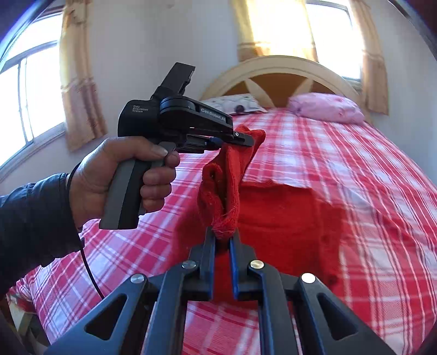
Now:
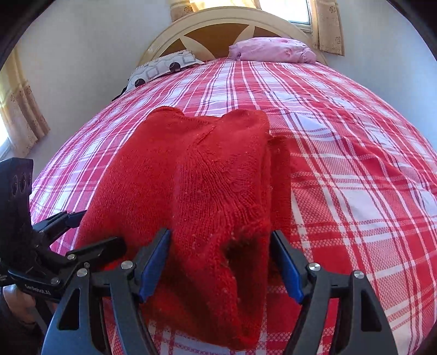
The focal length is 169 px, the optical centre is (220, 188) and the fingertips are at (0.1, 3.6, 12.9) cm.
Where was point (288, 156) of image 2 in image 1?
[340, 222]
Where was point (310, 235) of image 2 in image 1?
[348, 271]
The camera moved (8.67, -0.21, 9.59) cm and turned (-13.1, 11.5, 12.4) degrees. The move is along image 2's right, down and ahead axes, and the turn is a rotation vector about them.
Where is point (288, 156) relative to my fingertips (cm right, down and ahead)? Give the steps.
In image 1: (340, 222)
Lens distortion: too large to triangulate
Depth ≈ 18.0 cm
Right of the camera ≈ 7.8 cm
Down from the camera ≈ -3.6 cm
Offset = (right, down, depth) - fingertips = (7.8, -3.6, 18.0) - (0.1, 3.6, 12.9) = (7.7, -7.2, 5.1) cm
Is that point where the fingertips would close? no
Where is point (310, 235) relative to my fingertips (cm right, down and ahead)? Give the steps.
In image 1: (348, 271)
Lens distortion: too large to triangulate
Depth ≈ 12.6 cm
Right of the camera ≈ 7.7 cm
Down from the camera ≈ 4.1 cm
Offset = (right, down, depth) - fingertips = (7.7, 4.1, 12.6) - (0.1, 3.6, 12.9) = (7.6, 0.5, -0.3) cm
Is that point where the fingertips would close? no
